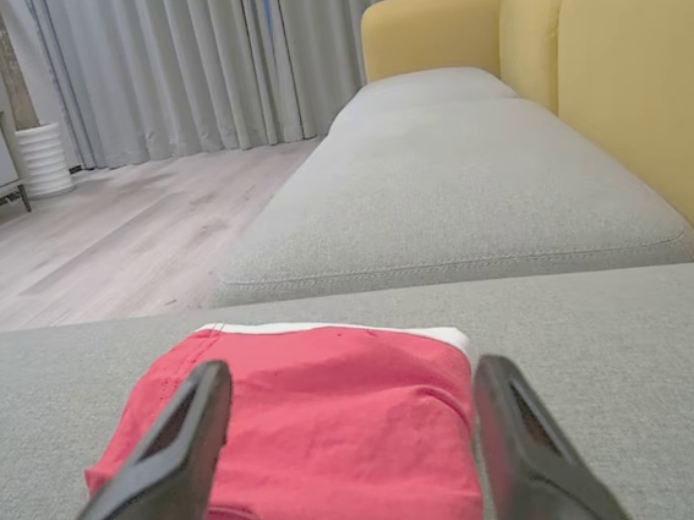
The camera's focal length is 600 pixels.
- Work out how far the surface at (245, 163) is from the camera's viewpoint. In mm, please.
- 3362 mm.
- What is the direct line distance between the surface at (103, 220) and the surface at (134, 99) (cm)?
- 158.0 cm.
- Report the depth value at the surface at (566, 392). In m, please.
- 0.303 m.
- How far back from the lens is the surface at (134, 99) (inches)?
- 154.7 in.
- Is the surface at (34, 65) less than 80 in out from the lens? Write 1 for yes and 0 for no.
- 0
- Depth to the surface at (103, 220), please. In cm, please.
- 262.2 cm.
